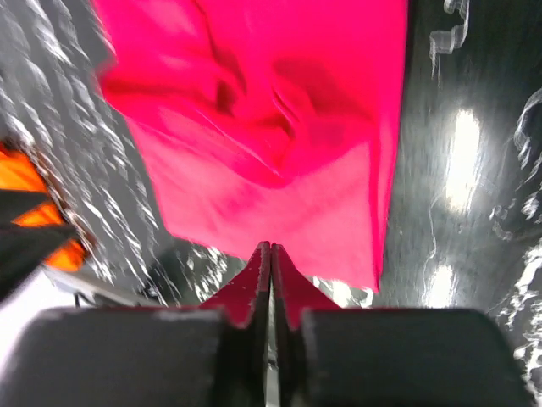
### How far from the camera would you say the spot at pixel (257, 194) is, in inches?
10.8

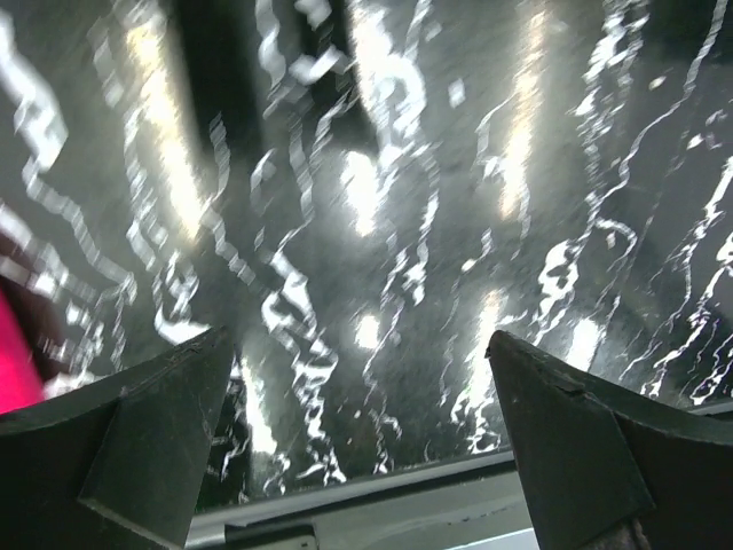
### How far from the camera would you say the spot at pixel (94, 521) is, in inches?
2.9

